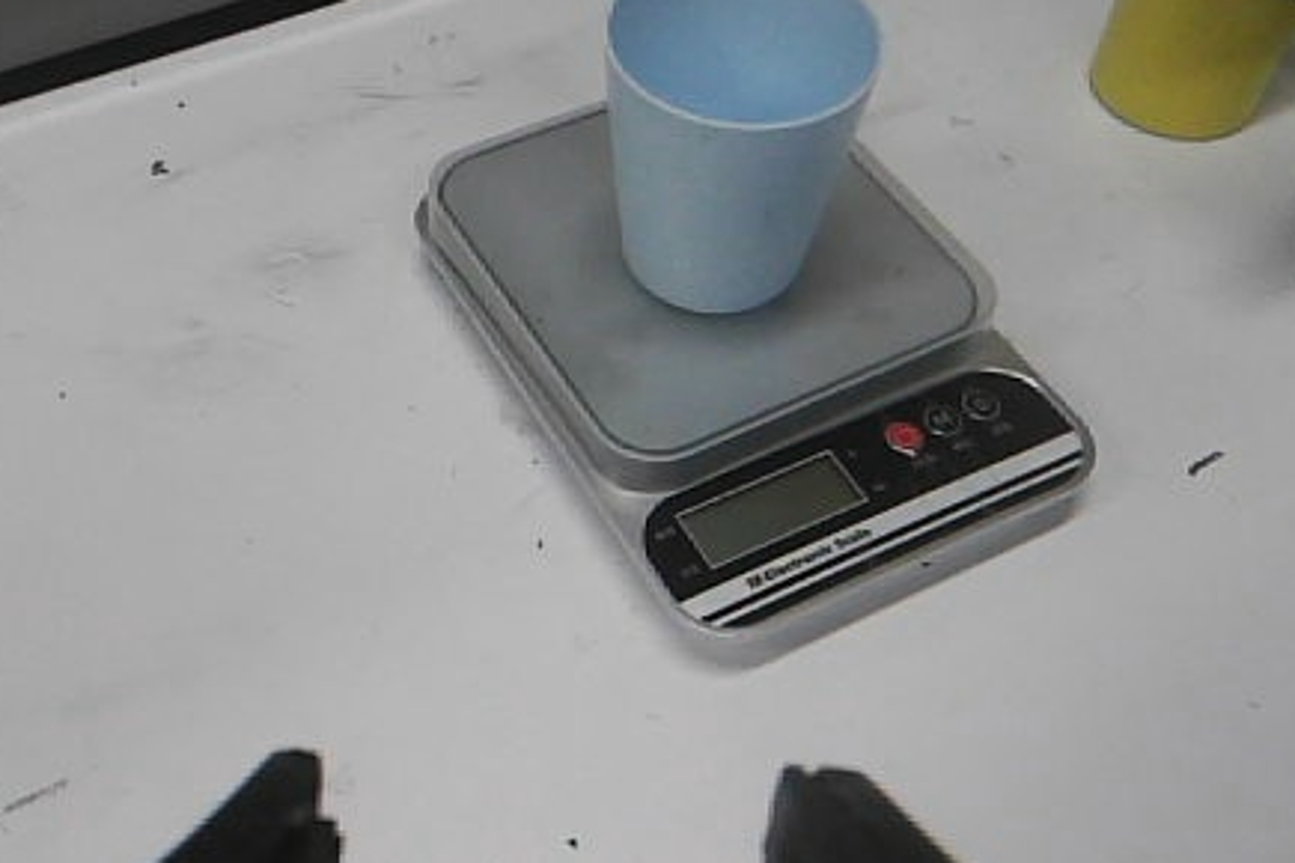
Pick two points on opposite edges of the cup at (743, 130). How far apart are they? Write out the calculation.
Actual size ~ 6.5 cm
Opposite edges: (611, 130), (852, 130)
Size in pixels = 852 - 611 = 241 px
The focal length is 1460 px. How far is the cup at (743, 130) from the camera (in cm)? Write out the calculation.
Depth = focal length * actual size / size in pixels = 1460 * 6.5 / 241 = 39.4 cm
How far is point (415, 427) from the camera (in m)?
0.468
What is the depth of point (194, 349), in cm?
48.5
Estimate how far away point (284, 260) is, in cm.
51.1
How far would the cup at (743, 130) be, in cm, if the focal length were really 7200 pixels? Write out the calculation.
Depth = focal length * actual size / size in pixels = 7200 * 6.5 / 241 = 194.2 cm
